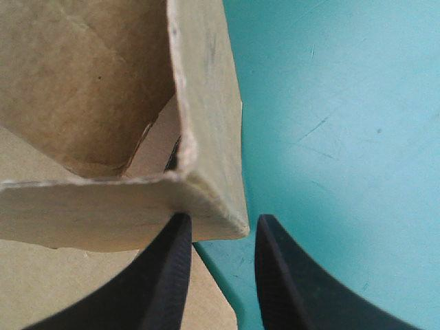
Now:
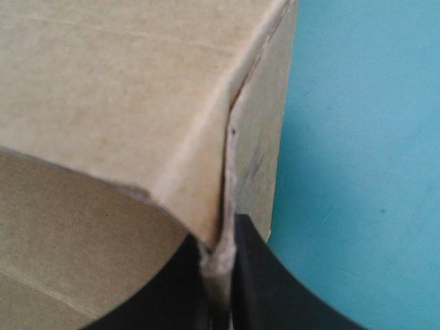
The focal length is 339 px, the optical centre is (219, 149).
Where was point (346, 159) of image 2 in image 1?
[352, 71]
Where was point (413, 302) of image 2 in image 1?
[389, 233]
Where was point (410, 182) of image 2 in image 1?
[415, 105]
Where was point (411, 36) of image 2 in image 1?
out of view
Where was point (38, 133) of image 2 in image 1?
out of view
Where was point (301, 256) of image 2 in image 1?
[278, 165]
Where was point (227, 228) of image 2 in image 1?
moved
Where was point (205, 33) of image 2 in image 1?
out of view
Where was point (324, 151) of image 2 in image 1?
[331, 59]
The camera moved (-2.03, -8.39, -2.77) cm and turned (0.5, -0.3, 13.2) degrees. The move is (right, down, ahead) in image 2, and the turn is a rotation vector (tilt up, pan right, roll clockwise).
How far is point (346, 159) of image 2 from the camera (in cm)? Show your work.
In image 1: (352, 71)
Lens distortion: small
With the camera's turn undone = (352, 71) rotated by (-0.5, 0.3, -13.2) degrees = (333, 45)
Parallax in y = 45 − 159 = -114 px
Pixels from centre = 45 − 149 = -104 px
Depth = (focal length × move down − pixels from centre × move ahead) ÷ parallax = (339 × (-8.39) − (-104) × (-2.77)) ÷ (-114) = (-2844.21 − 288.08) ÷ (-114) = -3132.29 ÷ (-114) = 27.5 cm
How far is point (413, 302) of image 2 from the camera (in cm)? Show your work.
In image 1: (389, 233)
Lens distortion: small
With the camera's turn undone = (389, 233) rotated by (-0.5, 0.3, -13.2) degrees = (407, 195)
Parallax in y = 195 − 302 = -107 px
Pixels from centre = 195 − 149 = 46 px
Depth = (focal length × move down − pixels from centre × move ahead) ÷ parallax = (339 × (-8.39) − 46 × (-2.77)) ÷ (-107) = (-2844.21 − (-127.42)) ÷ (-107) = -2716.79 ÷ (-107) = 25.4 cm
